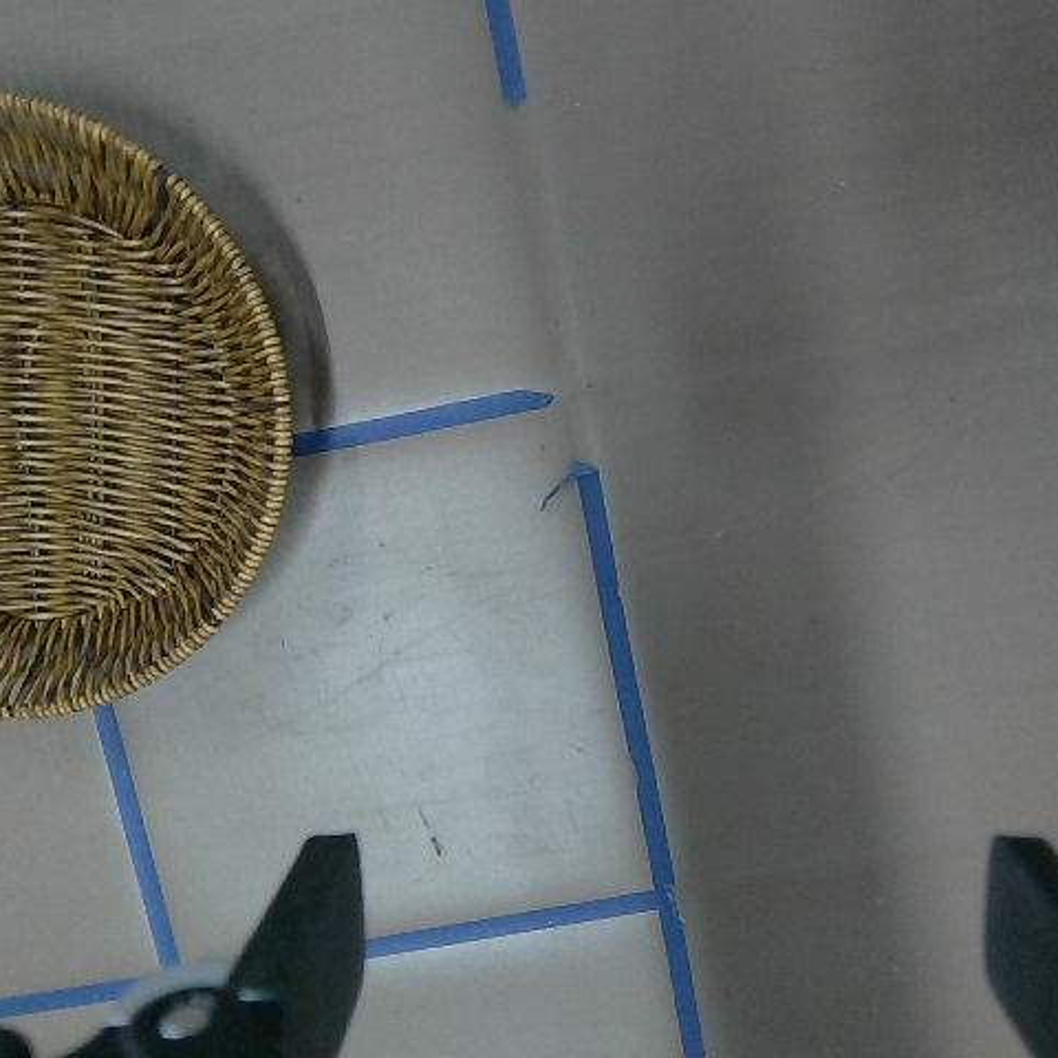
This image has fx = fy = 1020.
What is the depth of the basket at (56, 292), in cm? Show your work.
Physical size: about 23.9 cm
Opposite edges: (73, 113), (73, 710)
Apparent size = 710 - 113 = 597 px
Distance from the camera = focal length * physical size / apparent size = 1020 * 23.9 / 597 = 40.8 cm
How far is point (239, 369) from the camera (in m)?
0.43
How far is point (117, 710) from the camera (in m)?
0.46
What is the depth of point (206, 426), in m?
0.44
